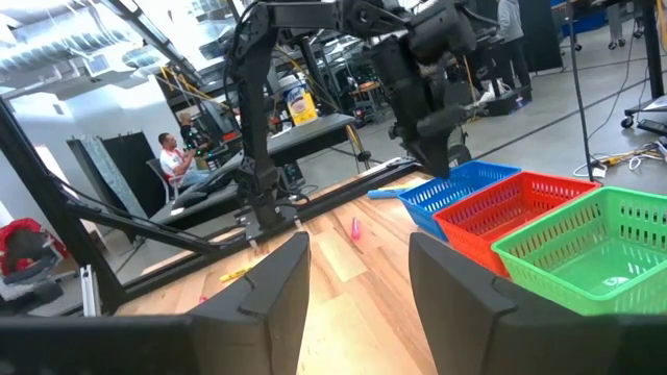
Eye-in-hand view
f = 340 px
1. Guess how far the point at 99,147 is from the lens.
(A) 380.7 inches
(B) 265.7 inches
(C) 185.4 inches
C
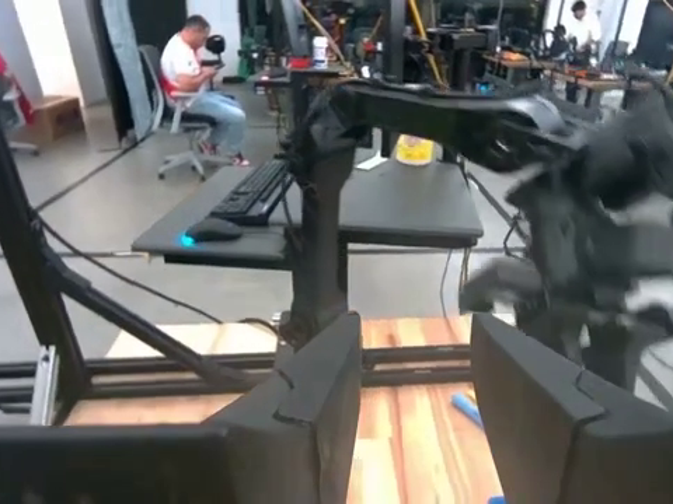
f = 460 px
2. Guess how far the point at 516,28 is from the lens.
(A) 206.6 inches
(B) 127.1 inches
A
